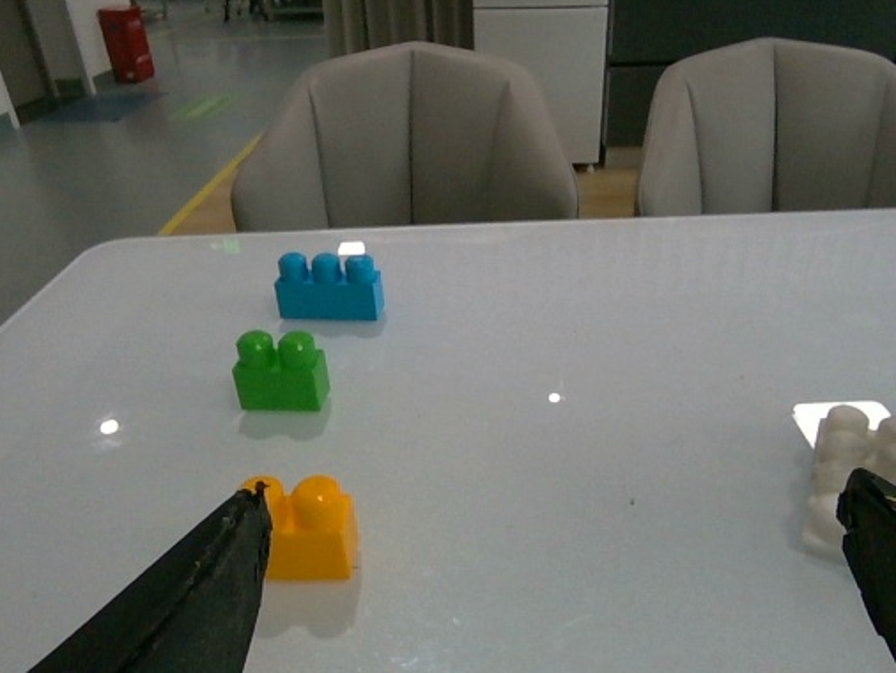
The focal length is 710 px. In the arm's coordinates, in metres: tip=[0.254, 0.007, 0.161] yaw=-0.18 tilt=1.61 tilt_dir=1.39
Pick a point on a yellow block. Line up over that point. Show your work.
Yellow block: at (308, 532)
Spot straight below the gripper: below the image
Offset right in the image ~ -0.092 m
Offset up in the image ~ 0.208 m
Image right, in the arm's axes = (cos(yaw), sin(yaw)) = (cos(-0.18), sin(-0.18)) = (0.984, -0.179)
Image up, in the arm's axes = (-sin(yaw), cos(yaw)) = (0.179, 0.984)
Move = offset right * image right + offset up * image up = -0.092 * (0.984, -0.179) + 0.208 * (0.179, 0.984) = (-0.053, 0.221) m
New position = tip + move = (0.254, 0.007) + (-0.053, 0.221) = (0.201, 0.228) m
Length of the move = sqrt((-0.053)**2 + 0.221**2) = 0.227 m
Lined up before the move (within 0.02 m)? 0.227 >= 0.02, so no
